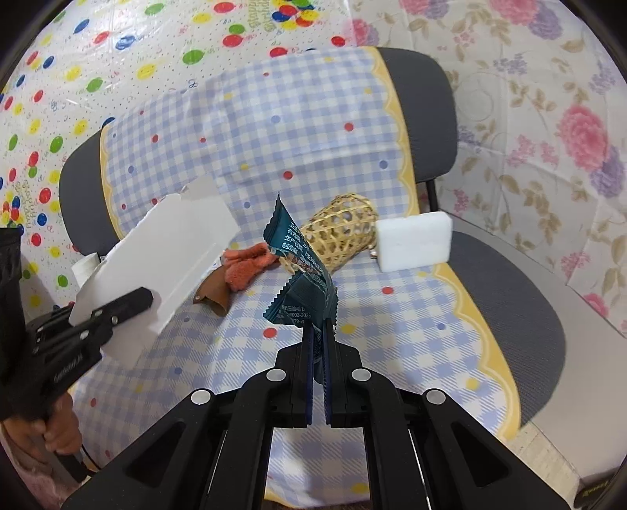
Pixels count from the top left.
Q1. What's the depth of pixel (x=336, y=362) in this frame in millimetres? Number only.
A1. 87

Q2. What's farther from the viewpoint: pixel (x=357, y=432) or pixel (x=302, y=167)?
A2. pixel (x=302, y=167)

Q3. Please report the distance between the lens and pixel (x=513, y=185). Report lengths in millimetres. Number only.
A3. 337

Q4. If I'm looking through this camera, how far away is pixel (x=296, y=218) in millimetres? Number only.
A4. 417

